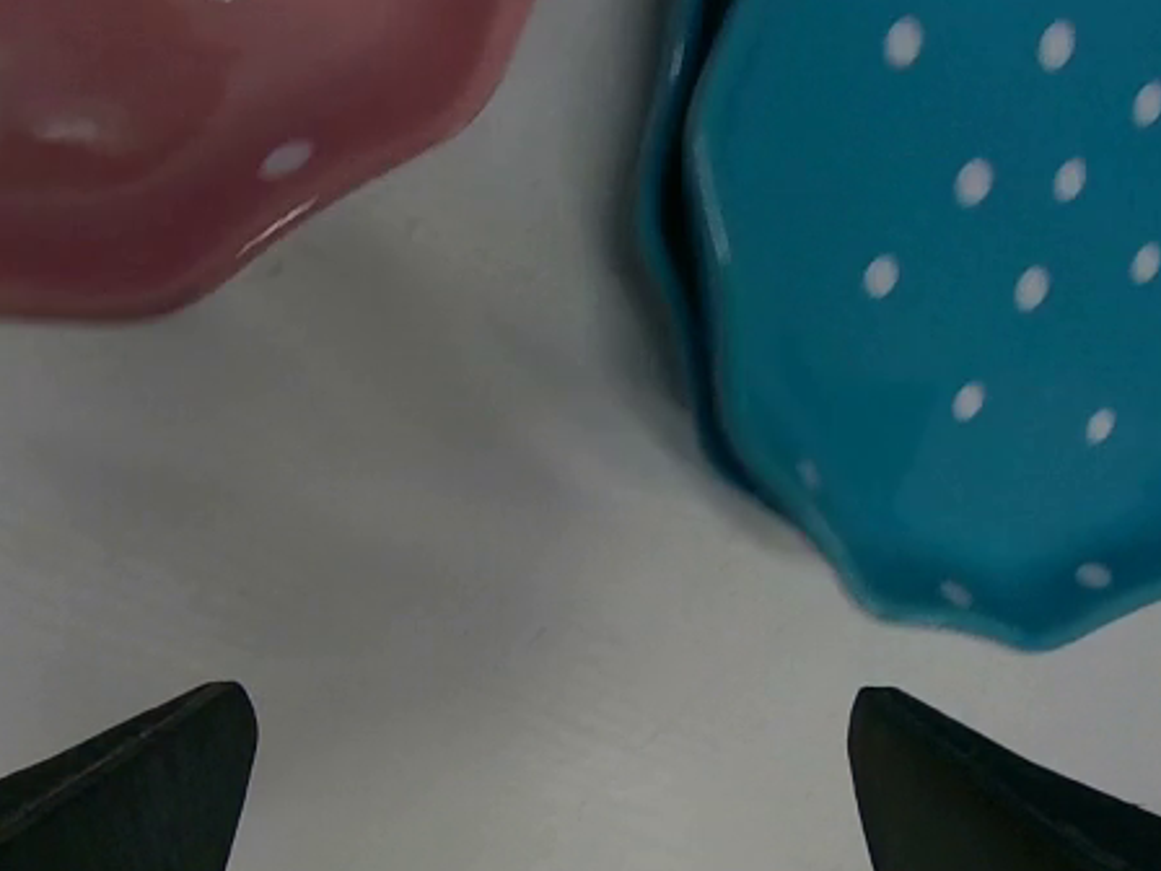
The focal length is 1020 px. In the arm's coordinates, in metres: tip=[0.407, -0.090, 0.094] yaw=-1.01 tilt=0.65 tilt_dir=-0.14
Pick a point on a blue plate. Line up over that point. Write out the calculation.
Blue plate: pixel (1061, 224)
Where the gripper would land: (410, 550)
Offset right in the image: about 0.134 m
Offset up in the image: about 0.063 m
Image right, in the arm's axes = (cos(yaw), sin(yaw)) = (cos(-1.01), sin(-1.01)) = (0.532, -0.847)
Image up, in the arm's axes = (-sin(yaw), cos(yaw)) = (0.847, 0.532)
Move = offset right * image right + offset up * image up = 0.134 * (0.532, -0.847) + 0.063 * (0.847, 0.532) = (0.125, -0.080) m
New position = tip + move = (0.407, -0.090) + (0.125, -0.080) = (0.532, -0.170) m
Length of the move = sqrt(0.125^2 + (-0.080)^2) = 0.148 m
Lined up to begin with (within 0.02 m)? 0.148 >= 0.02, so no
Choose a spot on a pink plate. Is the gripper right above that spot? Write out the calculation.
Pink plate: pixel (24, 133)
Where the gripper would land: (410, 550)
Offset right in the image: about -0.055 m
Offset up in the image: about 0.077 m
Image right, in the arm's axes = (cos(yaw), sin(yaw)) = (cos(-1.01), sin(-1.01)) = (0.532, -0.847)
Image up, in the arm's axes = (-sin(yaw), cos(yaw)) = (0.847, 0.532)
Move = offset right * image right + offset up * image up = -0.055 * (0.532, -0.847) + 0.077 * (0.847, 0.532) = (0.036, 0.088) m
New position = tip + move = (0.407, -0.090) + (0.036, 0.088) = (0.443, -0.002) m
Length of the move = sqrt(0.036^2 + 0.088^2) = 0.095 m
Lined up (within 0.02 m)? 0.095 >= 0.02, so no
